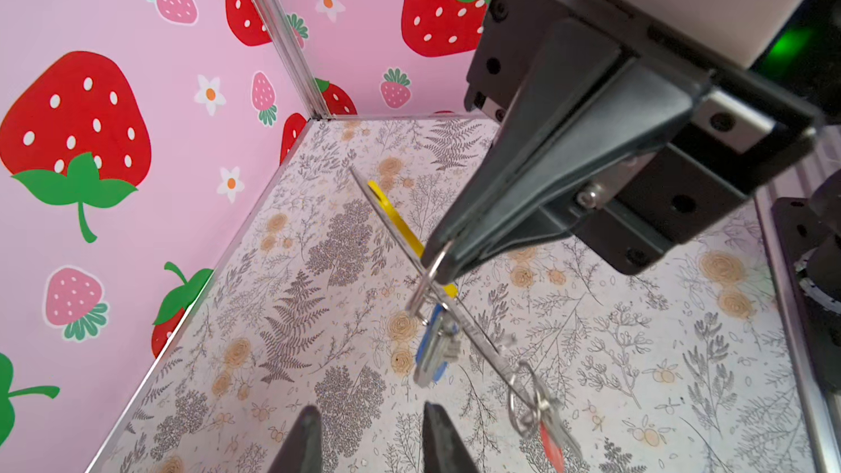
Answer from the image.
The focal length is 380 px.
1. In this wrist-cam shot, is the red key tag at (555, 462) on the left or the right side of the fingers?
Right, as far as I can tell.
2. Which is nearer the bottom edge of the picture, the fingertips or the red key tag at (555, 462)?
The red key tag at (555, 462) is nearer the bottom of the picture than the fingertips.
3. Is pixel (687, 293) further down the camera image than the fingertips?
No.
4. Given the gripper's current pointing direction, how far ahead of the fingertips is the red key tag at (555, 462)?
About 14.9 cm.
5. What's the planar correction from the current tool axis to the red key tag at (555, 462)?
You'd move 16.8 cm right and 26.2 cm down.
